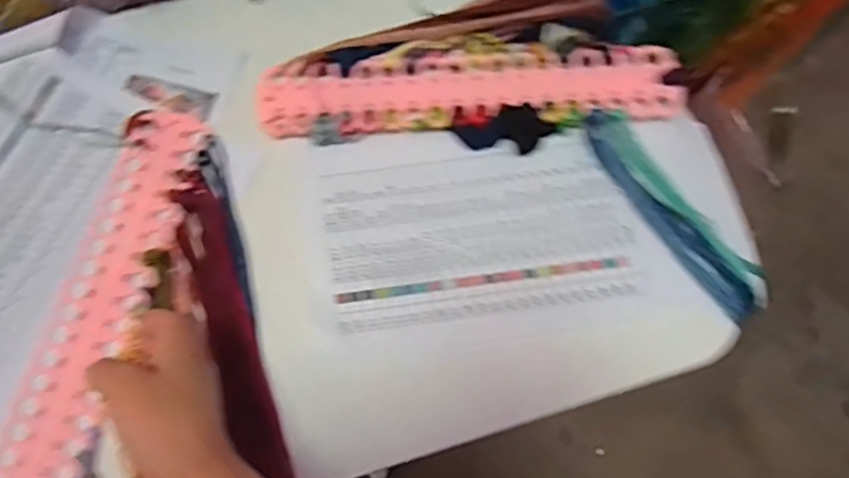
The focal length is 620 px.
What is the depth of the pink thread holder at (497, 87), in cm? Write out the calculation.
Edges: (256, 114), (684, 89)
Real size ~ 30.8 cm
Apparent size = sqrt((684 - 256)**2 + (114 - 89)**2) = 429 px
Depth = focal length * real size / apparent size = 620 * 30.8 / 429 = 44.5 cm
